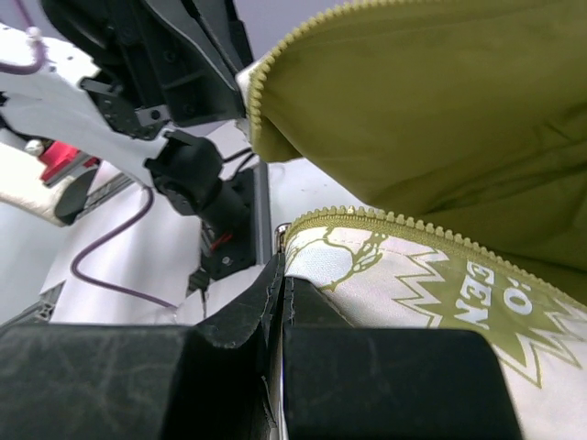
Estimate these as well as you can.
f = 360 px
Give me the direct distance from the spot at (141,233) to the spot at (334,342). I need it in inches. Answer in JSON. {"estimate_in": 28}
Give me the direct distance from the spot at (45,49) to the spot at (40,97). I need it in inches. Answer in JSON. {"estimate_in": 2}
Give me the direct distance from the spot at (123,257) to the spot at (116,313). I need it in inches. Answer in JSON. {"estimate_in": 5}
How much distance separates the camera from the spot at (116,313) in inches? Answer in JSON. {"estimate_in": 22}
